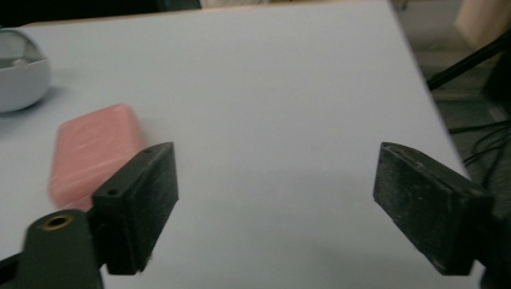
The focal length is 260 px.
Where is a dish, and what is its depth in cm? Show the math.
Position in the image: (21, 75)
Edges: (25, 35), (25, 107)
Size in pixels = 107 - 35 = 72 px
True size ≈ 7.3 cm
Depth = focal length · true size / size in pixels = 260 · 7.3 / 72 = 26.4 cm
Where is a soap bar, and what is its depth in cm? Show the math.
Position in the image: (93, 154)
Edges: (49, 194), (129, 106)
Size in pixels = √((129 - 49)² + (194 - 106)²) = 119 px
True size ≈ 7.8 cm
Depth = focal length · true size / size in pixels = 260 · 7.8 / 119 = 17.0 cm
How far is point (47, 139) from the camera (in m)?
0.223
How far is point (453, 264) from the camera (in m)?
0.066
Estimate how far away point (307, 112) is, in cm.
20.3
